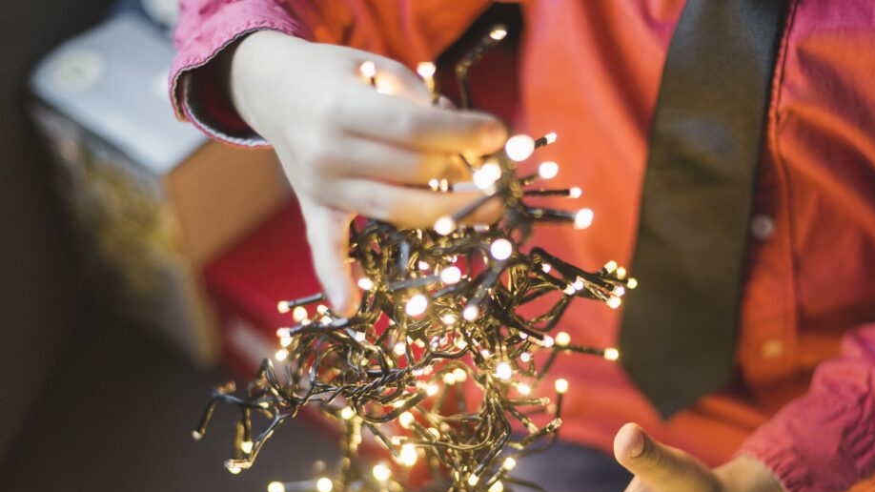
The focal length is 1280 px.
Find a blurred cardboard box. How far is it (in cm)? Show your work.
Location: (146, 178)
Opposite edges: (87, 32), (215, 355)
Size in the image = √((215 - 87)² + (355 - 32)²) = 347 px
Physical size ≈ 32.0 cm
Distance = focal length · physical size / size in the image = 1280 · 32.0 / 347 = 118.0 cm
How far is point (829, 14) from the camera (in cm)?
79.9
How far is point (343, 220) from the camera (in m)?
0.738
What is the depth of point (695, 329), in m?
0.945
